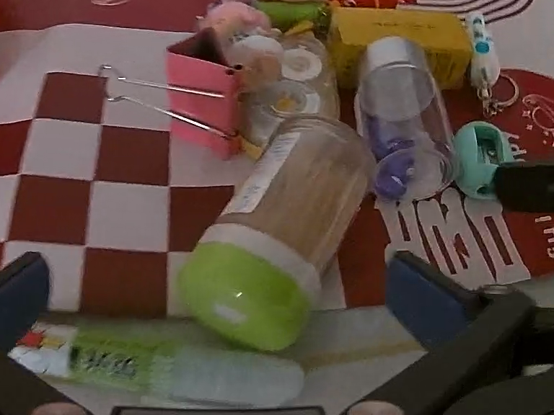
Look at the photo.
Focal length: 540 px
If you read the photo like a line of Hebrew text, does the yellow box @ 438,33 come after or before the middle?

Before

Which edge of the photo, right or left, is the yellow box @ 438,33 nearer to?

Right

